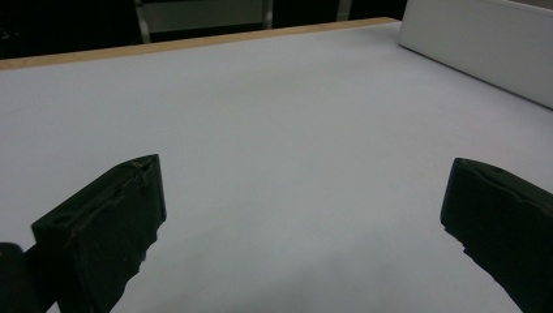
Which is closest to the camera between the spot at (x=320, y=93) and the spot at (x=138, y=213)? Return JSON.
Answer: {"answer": "spot at (x=138, y=213)"}
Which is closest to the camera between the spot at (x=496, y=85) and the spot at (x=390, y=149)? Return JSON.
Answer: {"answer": "spot at (x=390, y=149)"}
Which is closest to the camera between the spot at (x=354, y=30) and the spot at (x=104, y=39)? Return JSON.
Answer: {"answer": "spot at (x=354, y=30)"}
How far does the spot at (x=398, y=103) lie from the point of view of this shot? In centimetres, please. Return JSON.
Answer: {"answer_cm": 31.9}
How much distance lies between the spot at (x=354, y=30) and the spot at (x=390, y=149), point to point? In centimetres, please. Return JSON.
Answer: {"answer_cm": 35.7}
